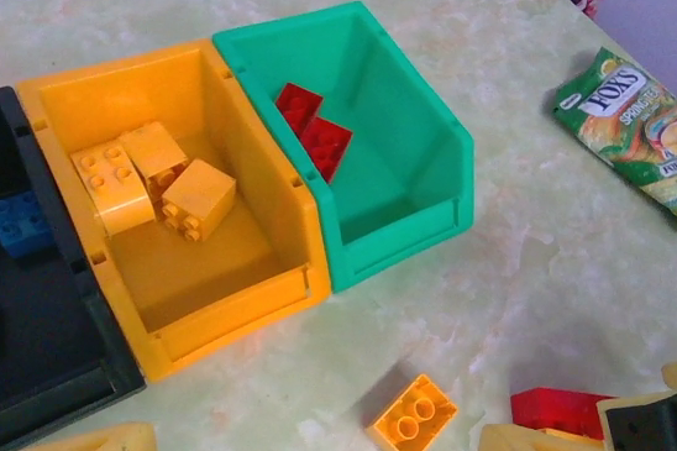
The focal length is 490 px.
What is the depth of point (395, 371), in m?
0.33
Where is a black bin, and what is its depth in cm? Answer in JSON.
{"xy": [27, 377], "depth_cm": 28.0}
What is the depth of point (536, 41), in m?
0.50
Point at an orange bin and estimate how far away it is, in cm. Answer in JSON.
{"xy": [225, 303], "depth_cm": 27.5}
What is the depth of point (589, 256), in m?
0.40
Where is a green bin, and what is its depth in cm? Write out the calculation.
Position in the image: (410, 216)
Endpoints: (306, 13), (420, 251)
Apparent size = √((420 - 306)² + (251 - 13)²) = 264 px
Physical size ≈ 18.5 cm
Depth = focal length × physical size / apparent size = 490 × 18.5 / 264 = 34.3 cm
